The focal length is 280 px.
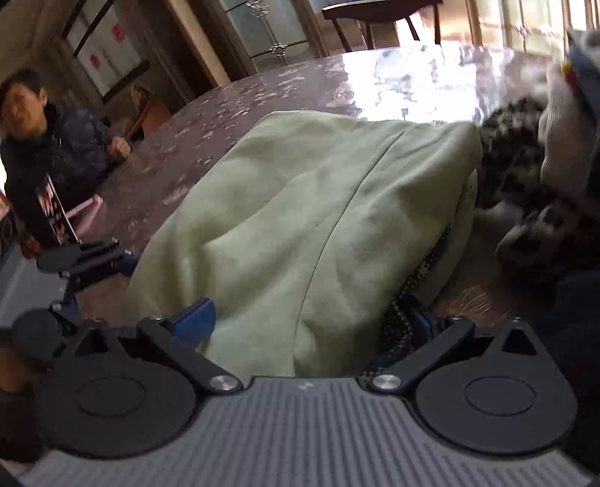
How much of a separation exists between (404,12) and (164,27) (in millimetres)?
2601

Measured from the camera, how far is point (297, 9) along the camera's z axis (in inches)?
69.53

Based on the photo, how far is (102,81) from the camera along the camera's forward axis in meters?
3.278

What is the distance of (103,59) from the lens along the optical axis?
9.455ft

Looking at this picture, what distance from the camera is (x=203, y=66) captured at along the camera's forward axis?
2.266 metres

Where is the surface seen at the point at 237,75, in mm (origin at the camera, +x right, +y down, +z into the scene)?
(-703, -1690, 2544)

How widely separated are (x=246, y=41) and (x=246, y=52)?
128 millimetres

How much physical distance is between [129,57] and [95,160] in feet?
11.513

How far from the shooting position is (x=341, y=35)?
897mm

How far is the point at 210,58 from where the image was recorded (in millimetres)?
2312

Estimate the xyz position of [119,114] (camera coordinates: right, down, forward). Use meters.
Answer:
(-2.096, -1.376, 2.425)

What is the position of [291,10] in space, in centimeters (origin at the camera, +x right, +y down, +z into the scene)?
(-11.5, -196.7, 184.8)

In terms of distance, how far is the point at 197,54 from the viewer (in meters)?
2.171

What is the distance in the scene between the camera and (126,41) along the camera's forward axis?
2538mm

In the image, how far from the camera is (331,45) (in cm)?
202.3
